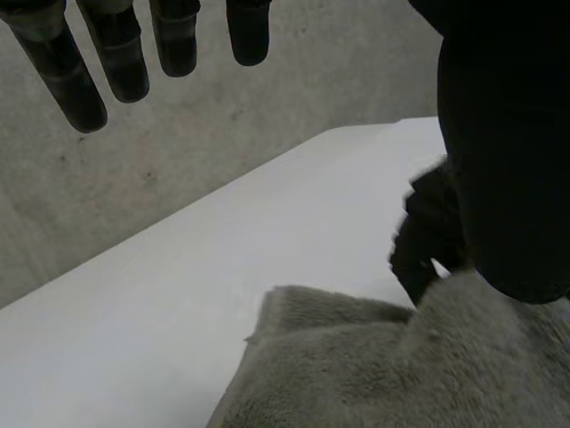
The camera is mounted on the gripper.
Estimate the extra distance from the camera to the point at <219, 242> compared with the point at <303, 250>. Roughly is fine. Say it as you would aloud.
nine centimetres
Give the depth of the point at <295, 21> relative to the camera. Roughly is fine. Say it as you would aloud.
ninety-one centimetres
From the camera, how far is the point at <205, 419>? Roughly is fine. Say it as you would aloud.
thirty centimetres
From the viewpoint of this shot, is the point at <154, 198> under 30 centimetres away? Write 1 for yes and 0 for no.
0
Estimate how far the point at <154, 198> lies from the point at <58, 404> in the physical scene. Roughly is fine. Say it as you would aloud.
forty-two centimetres
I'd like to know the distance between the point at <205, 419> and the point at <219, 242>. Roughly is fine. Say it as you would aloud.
thirty centimetres
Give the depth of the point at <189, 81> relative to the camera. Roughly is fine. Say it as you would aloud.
seventy-six centimetres
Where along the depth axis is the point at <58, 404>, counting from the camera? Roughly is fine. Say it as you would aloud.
thirty-six centimetres
